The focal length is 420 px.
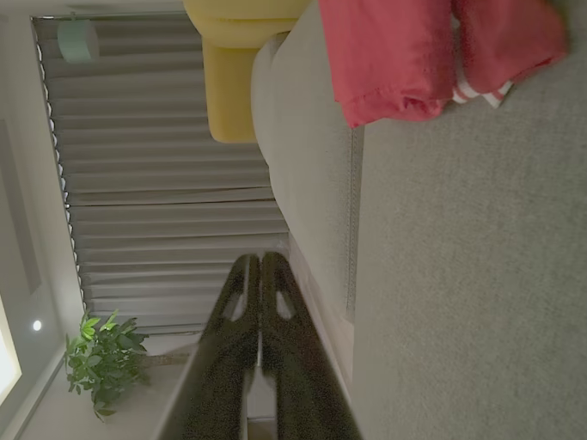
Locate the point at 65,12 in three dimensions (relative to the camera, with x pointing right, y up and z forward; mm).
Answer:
(-1715, 1570, 3070)

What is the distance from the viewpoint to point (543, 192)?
0.524 ft

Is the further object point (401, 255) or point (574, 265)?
point (401, 255)

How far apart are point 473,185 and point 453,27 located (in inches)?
2.75

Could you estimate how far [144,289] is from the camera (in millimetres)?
4039

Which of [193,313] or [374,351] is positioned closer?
[374,351]

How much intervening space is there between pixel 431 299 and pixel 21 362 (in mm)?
4080

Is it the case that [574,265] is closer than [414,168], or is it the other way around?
[574,265]

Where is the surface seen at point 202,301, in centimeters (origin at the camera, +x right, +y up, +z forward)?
(-90.8, -81.0, 413.4)

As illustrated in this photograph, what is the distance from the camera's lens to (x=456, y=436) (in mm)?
217

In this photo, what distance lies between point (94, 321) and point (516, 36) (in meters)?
3.893

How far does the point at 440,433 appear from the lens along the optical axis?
234mm

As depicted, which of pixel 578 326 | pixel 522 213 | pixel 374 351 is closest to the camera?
pixel 578 326

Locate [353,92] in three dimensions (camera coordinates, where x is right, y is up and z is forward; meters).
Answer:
(0.035, 0.076, 0.257)

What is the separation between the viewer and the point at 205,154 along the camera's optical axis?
12.127ft

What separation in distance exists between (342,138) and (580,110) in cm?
46.0

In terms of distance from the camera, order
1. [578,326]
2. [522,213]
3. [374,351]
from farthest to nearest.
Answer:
[374,351] → [522,213] → [578,326]

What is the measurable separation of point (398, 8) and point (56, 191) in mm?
4021

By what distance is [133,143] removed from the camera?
358.4 cm

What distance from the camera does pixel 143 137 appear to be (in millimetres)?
3576

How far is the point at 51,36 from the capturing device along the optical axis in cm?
323.2

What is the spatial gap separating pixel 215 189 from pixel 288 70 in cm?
295.1

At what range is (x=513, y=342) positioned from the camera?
17.6cm
